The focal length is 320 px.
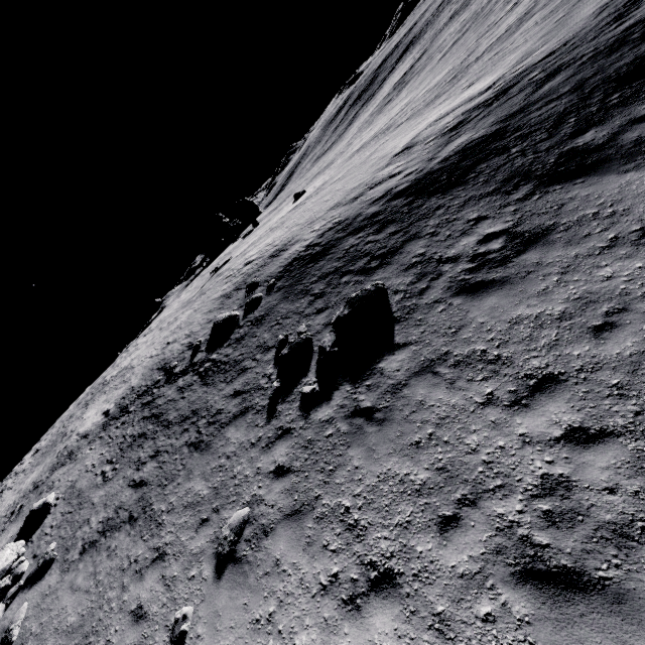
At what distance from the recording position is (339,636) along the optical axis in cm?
479

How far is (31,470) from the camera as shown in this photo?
21.6 m

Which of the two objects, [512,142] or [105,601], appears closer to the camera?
[105,601]

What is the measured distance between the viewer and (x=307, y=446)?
776cm

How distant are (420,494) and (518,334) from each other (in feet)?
11.9

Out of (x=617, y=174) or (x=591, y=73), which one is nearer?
(x=617, y=174)

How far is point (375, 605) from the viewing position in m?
4.81

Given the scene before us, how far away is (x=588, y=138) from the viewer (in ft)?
29.2

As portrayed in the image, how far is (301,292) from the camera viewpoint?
13750 mm

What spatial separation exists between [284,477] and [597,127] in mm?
12466

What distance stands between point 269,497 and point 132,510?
18.2 feet

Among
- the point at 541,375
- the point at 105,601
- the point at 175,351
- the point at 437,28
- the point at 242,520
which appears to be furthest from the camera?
the point at 437,28

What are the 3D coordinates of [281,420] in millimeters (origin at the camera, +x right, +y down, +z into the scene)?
(-1133, 2728, 8953)

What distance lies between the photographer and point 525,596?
3.96 meters

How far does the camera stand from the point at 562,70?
39.5 feet

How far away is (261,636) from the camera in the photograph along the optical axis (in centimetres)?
539

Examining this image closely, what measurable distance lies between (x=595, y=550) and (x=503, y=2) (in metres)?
40.4

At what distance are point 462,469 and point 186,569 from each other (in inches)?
253

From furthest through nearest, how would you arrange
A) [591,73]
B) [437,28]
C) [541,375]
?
[437,28] > [591,73] > [541,375]

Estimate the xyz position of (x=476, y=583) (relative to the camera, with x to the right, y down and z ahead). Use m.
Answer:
(2.06, 3.49, 4.32)

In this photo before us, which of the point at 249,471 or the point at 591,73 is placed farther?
the point at 591,73

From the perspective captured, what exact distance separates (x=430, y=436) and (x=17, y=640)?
12049 mm

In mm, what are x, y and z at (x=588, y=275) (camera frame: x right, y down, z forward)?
(5217, -921, 6336)
